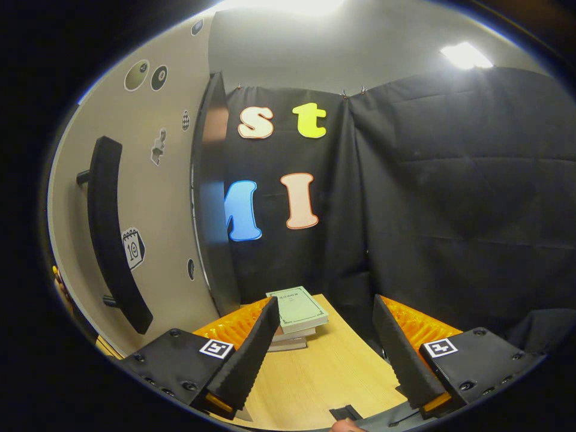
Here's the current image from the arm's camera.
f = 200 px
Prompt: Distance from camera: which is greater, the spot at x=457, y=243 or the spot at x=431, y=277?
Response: The spot at x=431, y=277

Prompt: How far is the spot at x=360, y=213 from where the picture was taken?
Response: Approximately 0.92 m

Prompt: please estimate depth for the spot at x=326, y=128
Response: Approximately 0.98 m

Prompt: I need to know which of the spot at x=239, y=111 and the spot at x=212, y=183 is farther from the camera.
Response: The spot at x=239, y=111

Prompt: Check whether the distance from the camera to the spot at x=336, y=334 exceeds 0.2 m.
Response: Yes

